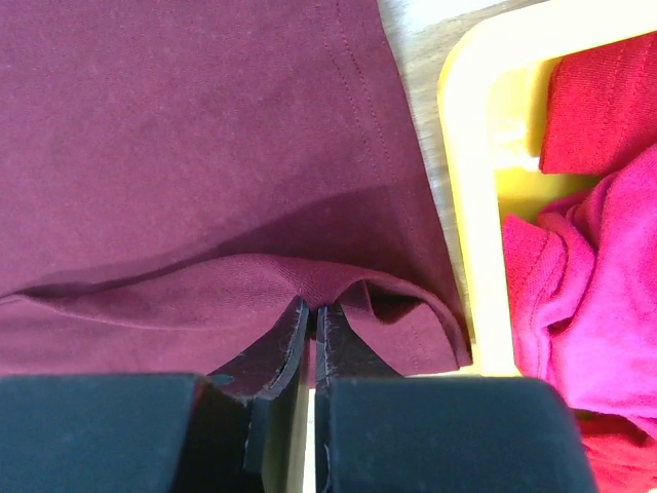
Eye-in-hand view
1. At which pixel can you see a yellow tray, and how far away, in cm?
(464,185), 12cm
